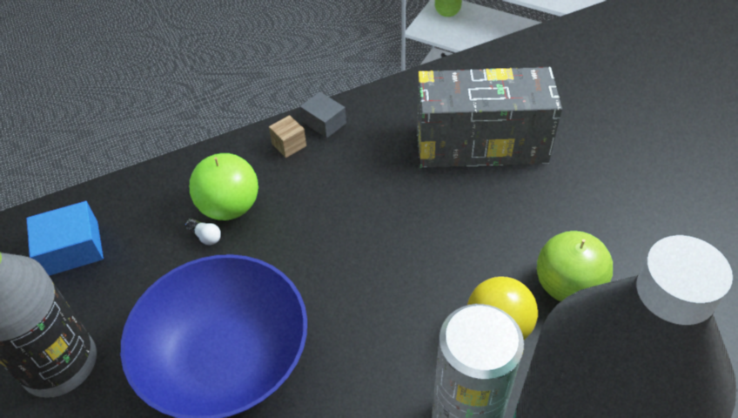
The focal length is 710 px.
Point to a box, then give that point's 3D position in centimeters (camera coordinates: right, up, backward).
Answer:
(486, 117), at (11.1, 8.6, -66.3)

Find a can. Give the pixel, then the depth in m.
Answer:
(476, 363), 0.433 m

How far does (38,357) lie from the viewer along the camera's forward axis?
527 millimetres

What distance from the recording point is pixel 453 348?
1.444 feet

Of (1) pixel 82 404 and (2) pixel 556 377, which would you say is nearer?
(2) pixel 556 377

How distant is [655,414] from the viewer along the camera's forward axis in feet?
0.941

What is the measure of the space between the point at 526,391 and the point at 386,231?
326 mm

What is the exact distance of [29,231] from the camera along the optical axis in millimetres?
639

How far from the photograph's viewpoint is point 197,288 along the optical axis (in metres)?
0.607

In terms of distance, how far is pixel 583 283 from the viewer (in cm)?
57.2

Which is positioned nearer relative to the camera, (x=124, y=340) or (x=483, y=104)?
(x=124, y=340)

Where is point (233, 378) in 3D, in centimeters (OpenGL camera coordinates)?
(-11.0, -13.8, -57.3)

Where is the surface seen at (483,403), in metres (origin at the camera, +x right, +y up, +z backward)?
(0.075, -0.127, -0.460)

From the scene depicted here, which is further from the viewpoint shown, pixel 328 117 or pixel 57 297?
pixel 328 117

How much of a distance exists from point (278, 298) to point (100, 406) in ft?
0.539

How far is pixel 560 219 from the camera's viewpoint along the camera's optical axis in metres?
0.670

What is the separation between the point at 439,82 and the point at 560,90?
6.92 inches

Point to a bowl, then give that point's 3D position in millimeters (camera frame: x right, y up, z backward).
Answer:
(213, 337), at (-132, -109, -598)

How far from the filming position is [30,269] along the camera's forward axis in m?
0.505

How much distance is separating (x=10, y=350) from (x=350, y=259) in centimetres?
28.4

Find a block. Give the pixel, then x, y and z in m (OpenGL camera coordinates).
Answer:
(64, 238), at (-0.273, -0.026, -0.633)
